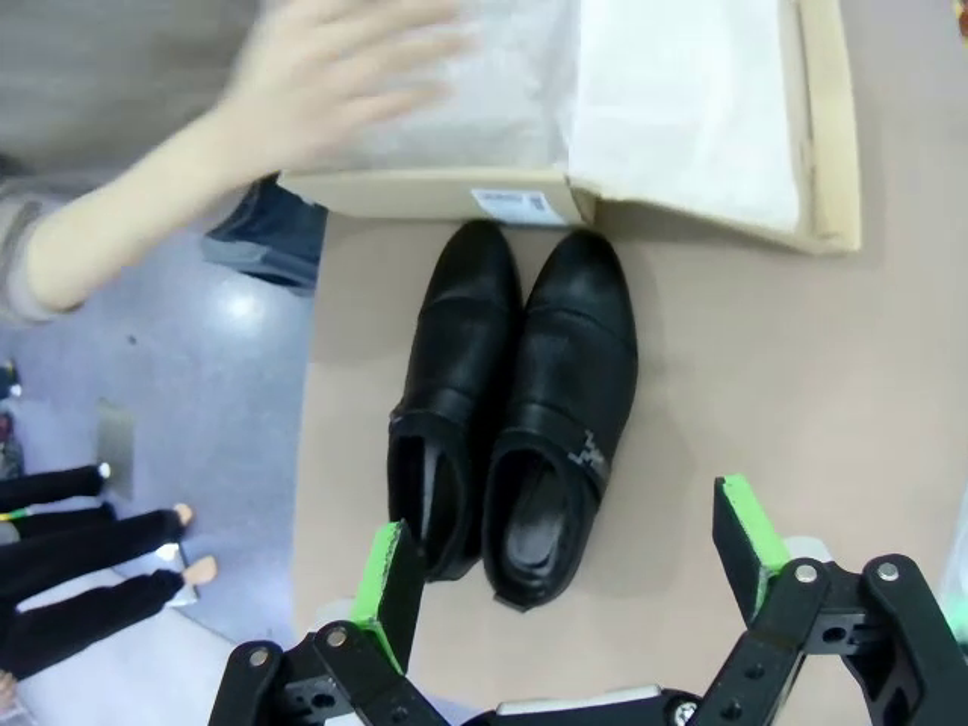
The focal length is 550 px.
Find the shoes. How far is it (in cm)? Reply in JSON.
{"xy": [515, 413], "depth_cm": 35.1}
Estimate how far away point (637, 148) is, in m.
0.302
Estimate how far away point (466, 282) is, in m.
0.401
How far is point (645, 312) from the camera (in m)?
0.402
